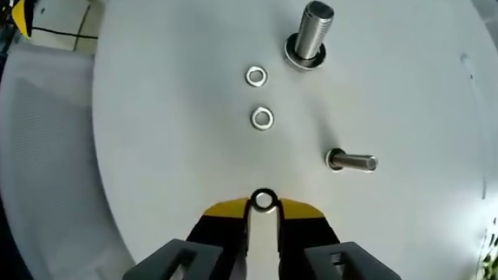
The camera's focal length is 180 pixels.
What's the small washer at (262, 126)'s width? 0.019 metres.
